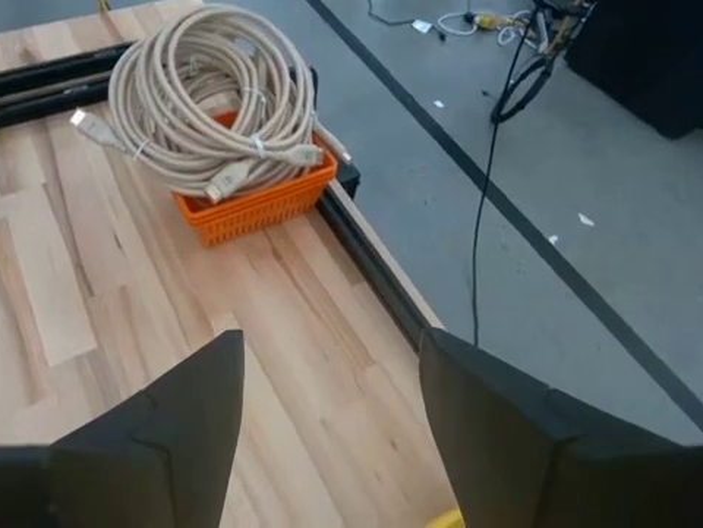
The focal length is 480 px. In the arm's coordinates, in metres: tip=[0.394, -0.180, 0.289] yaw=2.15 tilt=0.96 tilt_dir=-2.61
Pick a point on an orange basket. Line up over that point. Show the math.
Orange basket: pixel (242, 214)
Where the gripper would land: (279, 516)
Error right in the image ≈ -0.042 m
Error up in the image ≈ 0.244 m
Image right, in the arm's axes = (cos(yaw), sin(yaw)) = (cos(2.15), sin(2.15)) = (-0.547, 0.837)
Image up, in the arm's axes = (-sin(yaw), cos(yaw)) = (-0.837, -0.547)
Move = error right × image right + error up × image up = -0.042 × (-0.547, 0.837) + 0.244 × (-0.837, -0.547) = (-0.181, -0.169) m
New position = tip + move = (0.394, -0.180) + (-0.181, -0.169) = (0.213, -0.349) m
Length of the move = √((-0.181)² + (-0.169)²) = 0.248 m
Lined up before moving (within 0.02 m)? 0.248 ≥ 0.02, so no
